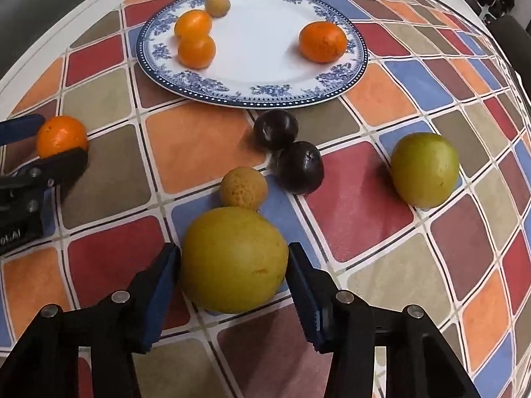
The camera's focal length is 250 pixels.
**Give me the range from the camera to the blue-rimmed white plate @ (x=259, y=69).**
0.192 meters

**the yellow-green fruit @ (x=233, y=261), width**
0.045 meters

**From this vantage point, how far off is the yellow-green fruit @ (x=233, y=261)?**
0.092 meters

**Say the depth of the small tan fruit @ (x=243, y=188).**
0.127 meters

